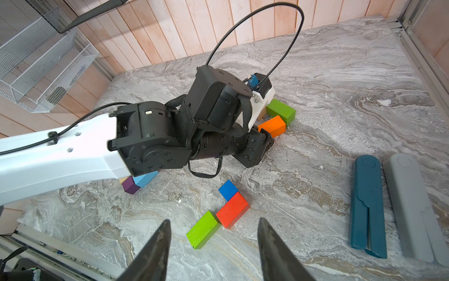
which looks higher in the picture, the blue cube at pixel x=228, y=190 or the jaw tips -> In the picture, the blue cube at pixel x=228, y=190 appears higher than the jaw tips.
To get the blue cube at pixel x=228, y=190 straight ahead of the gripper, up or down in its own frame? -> It's down in the gripper's frame.
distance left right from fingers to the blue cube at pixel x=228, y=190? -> Maybe 2.4 centimeters right.
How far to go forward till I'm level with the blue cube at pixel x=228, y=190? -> Roughly 17.6 centimeters.
